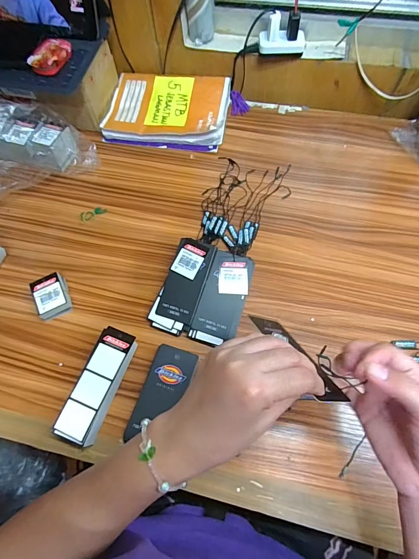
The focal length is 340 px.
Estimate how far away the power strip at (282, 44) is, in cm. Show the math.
Edge pixels: (258, 43), (305, 42)
Actual span ≈ 7.6 cm
Span in pixels = √((305 − 258)² + (43 − 42)²) = 47 px
Depth = focal length × actual span / span in pixels = 340 × 7.6 / 47 = 55.0 cm
